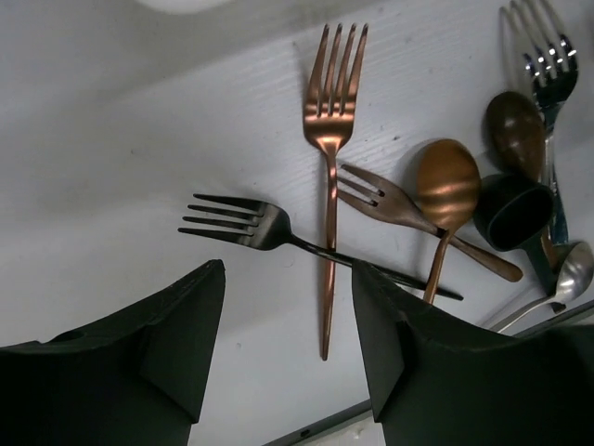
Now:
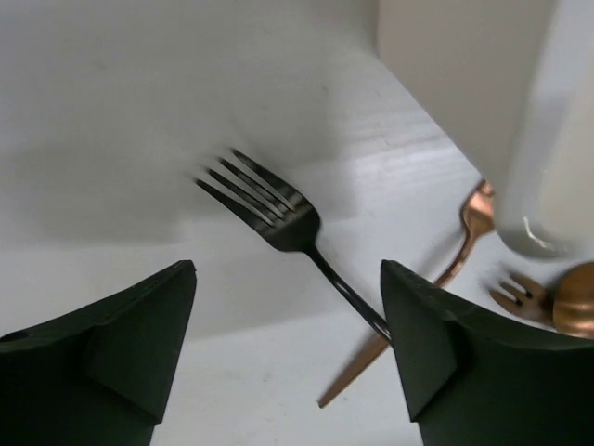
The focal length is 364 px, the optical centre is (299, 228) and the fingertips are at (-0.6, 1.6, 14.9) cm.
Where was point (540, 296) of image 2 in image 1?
[393, 193]
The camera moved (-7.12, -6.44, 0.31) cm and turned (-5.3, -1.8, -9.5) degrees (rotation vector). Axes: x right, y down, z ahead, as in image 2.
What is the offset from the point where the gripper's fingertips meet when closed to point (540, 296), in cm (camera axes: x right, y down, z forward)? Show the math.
In image 1: (393, 193)
Lens distortion: small
Corrected for the turn = (393, 193) rotated by (5.3, 1.8, 9.5) degrees = (414, 176)
Shift in x = 414 − 540 = -126 px
Pixels from centre = 414 − 299 = 115 px
Depth = (focal length × move right − pixels from centre × move ahead) / shift = (364 × (-7.12) − 115 × 0.31) / (-126) = (-2591.68 − 35.65) / (-126) = -2627.33 / (-126) = 20.9 cm
Right of the camera ≈ 14.0 cm
Down from the camera ≈ 4.0 cm
From the fingertips = (right, down, depth) − fingertips = (14.0, 4.0, 20.9) − (-0.6, 1.6, 14.9) = (14.6, 2.4, 6.0) cm
Between the fingers? no
